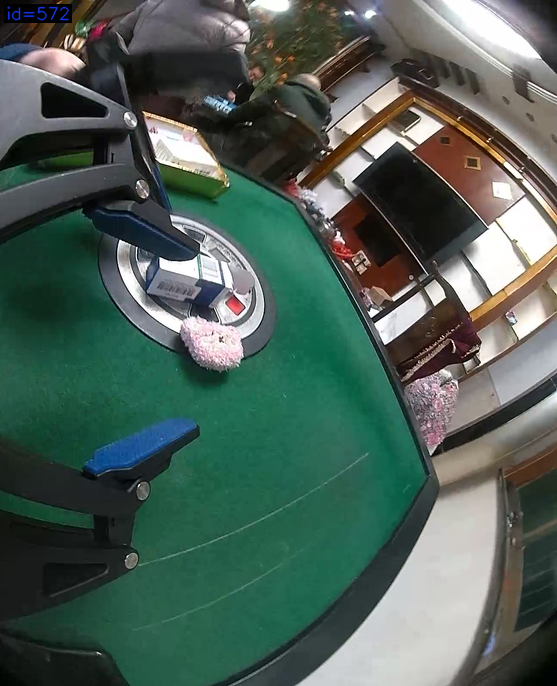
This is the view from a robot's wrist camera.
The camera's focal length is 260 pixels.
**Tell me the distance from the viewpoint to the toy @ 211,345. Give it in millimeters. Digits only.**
208

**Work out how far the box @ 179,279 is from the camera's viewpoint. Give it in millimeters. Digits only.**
214

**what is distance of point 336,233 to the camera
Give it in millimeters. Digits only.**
2188

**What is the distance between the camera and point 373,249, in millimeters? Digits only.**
2144

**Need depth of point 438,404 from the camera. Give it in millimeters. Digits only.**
1227

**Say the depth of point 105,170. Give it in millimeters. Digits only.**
53

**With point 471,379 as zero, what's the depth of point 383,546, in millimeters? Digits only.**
-1272

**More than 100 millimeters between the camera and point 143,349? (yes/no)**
Yes

